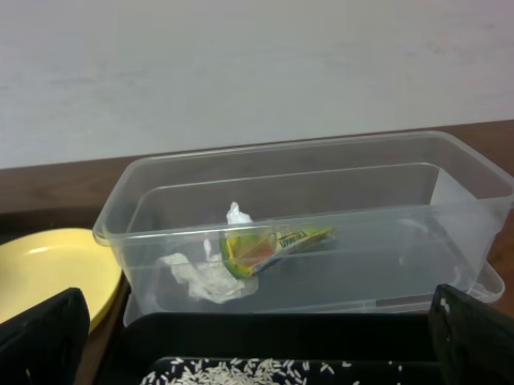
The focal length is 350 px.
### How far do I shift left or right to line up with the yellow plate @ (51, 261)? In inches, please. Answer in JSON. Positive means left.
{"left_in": 8.8}

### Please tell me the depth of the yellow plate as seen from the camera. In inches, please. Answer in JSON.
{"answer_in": 15.0}

